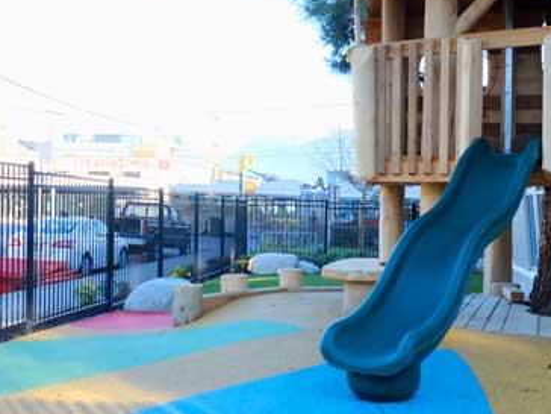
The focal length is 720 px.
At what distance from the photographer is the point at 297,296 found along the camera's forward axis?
35.3ft

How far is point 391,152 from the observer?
7748 millimetres

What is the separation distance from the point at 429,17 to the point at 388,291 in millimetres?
3655

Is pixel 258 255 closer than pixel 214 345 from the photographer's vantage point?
No

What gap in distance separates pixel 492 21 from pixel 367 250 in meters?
10.0

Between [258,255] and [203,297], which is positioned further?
[258,255]

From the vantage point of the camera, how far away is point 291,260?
55.6 ft

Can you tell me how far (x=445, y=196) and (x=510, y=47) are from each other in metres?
1.66

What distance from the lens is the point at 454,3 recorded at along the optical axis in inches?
319

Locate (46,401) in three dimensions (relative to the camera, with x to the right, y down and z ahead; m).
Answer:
(-1.76, 1.49, 5.68)

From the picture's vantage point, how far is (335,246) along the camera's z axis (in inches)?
815

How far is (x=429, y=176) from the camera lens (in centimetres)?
753

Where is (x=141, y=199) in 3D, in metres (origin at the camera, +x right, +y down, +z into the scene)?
(-2.32, -0.13, 12.72)

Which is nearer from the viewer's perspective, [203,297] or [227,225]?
[203,297]

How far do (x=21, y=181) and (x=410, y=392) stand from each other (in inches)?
215

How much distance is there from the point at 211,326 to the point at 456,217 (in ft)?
11.7

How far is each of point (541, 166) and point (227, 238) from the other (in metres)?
12.6

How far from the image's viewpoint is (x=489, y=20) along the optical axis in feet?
36.1

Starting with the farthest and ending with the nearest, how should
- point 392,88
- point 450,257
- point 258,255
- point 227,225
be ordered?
point 227,225 > point 258,255 > point 392,88 > point 450,257

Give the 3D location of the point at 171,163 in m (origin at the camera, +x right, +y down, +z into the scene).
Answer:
(-8.68, -3.69, 61.35)

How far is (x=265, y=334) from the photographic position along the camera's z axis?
809 centimetres

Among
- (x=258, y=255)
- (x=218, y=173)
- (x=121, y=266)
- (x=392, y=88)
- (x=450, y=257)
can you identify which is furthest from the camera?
(x=218, y=173)

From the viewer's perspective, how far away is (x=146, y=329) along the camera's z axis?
943 cm
